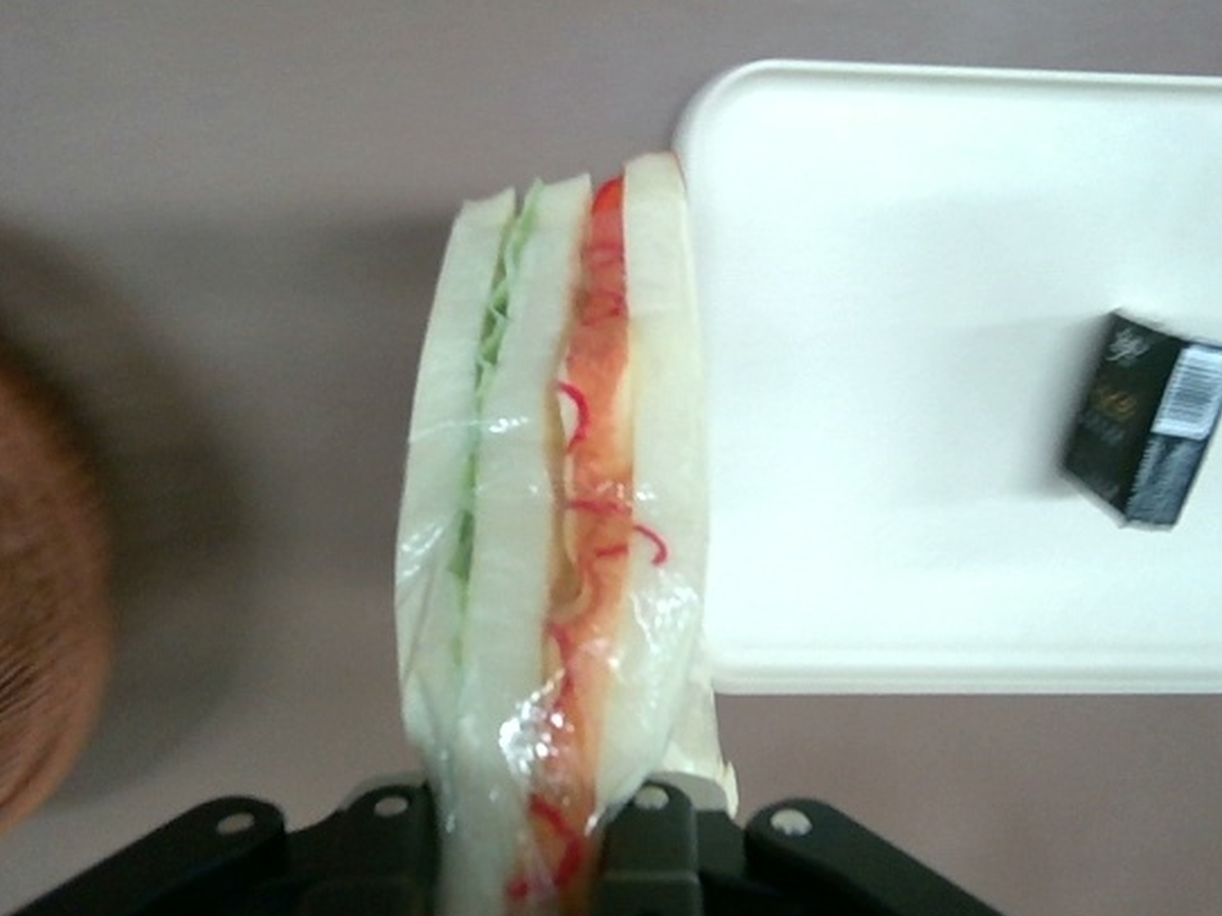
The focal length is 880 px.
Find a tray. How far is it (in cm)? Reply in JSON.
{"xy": [926, 239], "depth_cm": 34.0}
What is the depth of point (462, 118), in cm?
32.6
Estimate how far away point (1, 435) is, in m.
0.30
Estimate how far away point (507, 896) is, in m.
0.11
